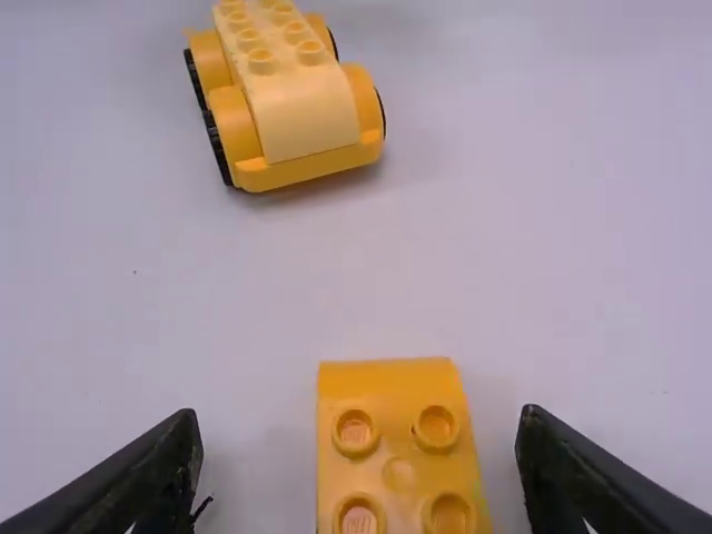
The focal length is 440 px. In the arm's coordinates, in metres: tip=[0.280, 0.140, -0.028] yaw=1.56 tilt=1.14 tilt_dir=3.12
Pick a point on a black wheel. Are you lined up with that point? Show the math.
Black wheel: pixel (186, 52)
Where the gripper would land if it went straight down: (360, 432)
Error right in the image ≈ -0.068 m
Error up in the image ≈ 0.139 m
Image right, in the arm's axes = (cos(yaw), sin(yaw)) = (cos(1.56), sin(1.56)) = (0.011, 1.000)
Image up, in the arm's axes = (-sin(yaw), cos(yaw)) = (-1.000, 0.011)
Move = error right × image right + error up × image up = -0.068 × (0.011, 1.000) + 0.139 × (-1.000, 0.011) = (-0.140, -0.066) m
Target = tip + move = (0.280, 0.140) + (-0.140, -0.066) = (0.140, 0.074) m
Distance to move = √((-0.140)² + (-0.066)²) = 0.155 m
Lined up (within 0.02 m)? 0.155 ≥ 0.02, so no
